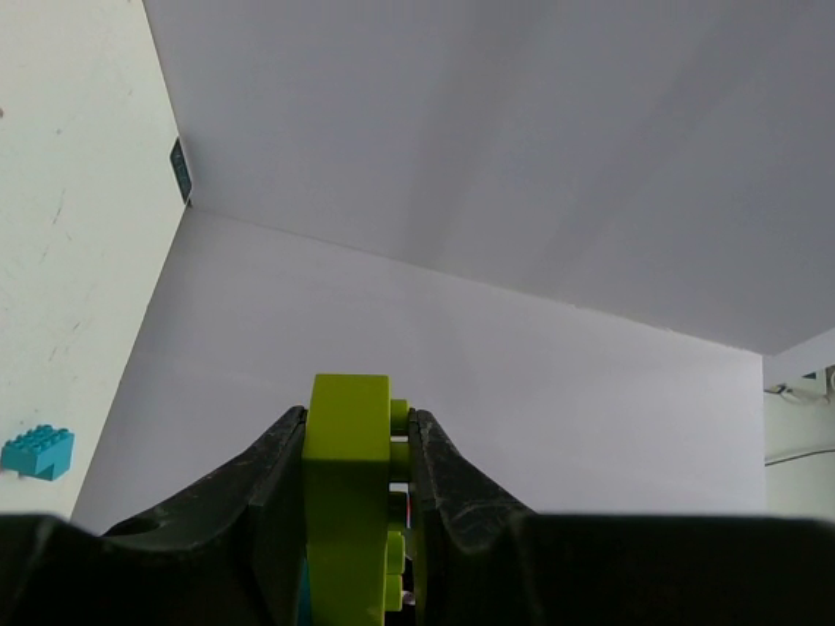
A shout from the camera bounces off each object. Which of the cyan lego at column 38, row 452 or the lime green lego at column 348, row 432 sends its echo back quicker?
the lime green lego
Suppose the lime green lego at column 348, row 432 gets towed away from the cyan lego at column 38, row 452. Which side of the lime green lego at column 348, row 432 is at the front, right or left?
right
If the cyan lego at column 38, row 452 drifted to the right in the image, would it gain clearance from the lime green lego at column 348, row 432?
no
